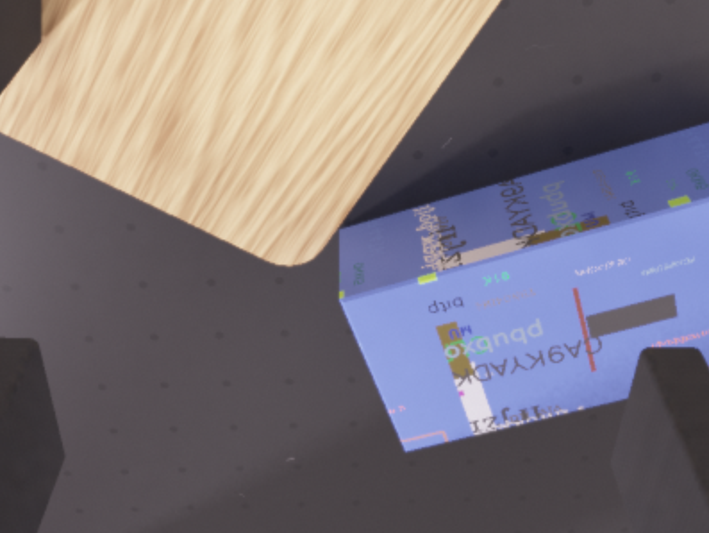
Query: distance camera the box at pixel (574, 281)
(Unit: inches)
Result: 8 in.
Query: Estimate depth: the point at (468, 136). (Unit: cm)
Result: 23 cm.
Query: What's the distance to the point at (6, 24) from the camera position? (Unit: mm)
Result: 181 mm.
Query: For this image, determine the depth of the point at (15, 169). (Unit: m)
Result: 0.23 m.
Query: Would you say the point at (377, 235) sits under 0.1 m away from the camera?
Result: No.
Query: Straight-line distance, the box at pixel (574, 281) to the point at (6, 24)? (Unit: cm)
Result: 14 cm.
